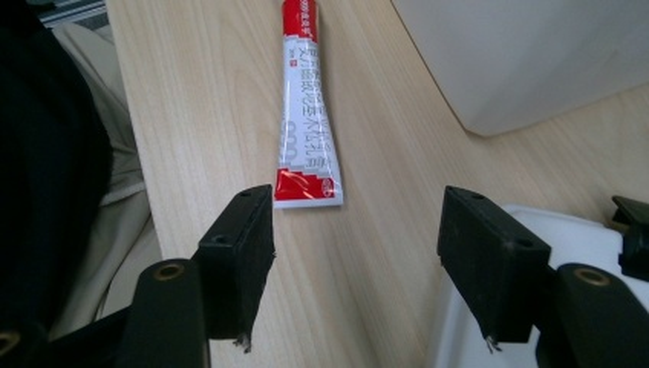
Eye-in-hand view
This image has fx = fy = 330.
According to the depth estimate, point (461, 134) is 18 centimetres from the camera.
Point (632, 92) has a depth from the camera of 18 centimetres.
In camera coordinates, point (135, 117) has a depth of 19 centimetres.
